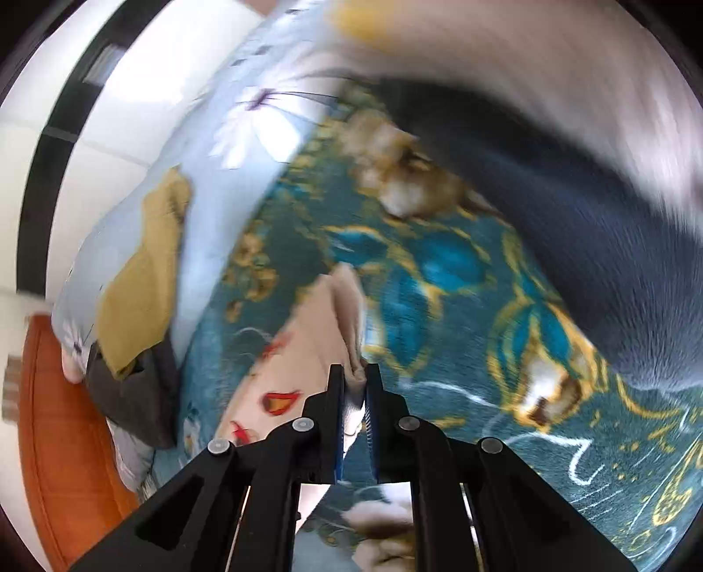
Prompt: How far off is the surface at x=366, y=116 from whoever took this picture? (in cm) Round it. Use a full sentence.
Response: The surface at x=366, y=116 is at a depth of 19 cm.

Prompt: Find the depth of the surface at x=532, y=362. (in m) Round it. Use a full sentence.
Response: The range from the camera to the surface at x=532, y=362 is 0.11 m.

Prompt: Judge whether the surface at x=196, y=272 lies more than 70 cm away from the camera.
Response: nope

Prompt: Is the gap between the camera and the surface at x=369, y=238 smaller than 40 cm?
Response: yep

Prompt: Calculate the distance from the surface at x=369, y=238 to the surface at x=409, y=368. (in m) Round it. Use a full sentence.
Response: Between the surface at x=369, y=238 and the surface at x=409, y=368, the distance is 0.09 m.

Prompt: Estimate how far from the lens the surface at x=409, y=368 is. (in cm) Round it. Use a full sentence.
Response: The camera is separated from the surface at x=409, y=368 by 14 cm.

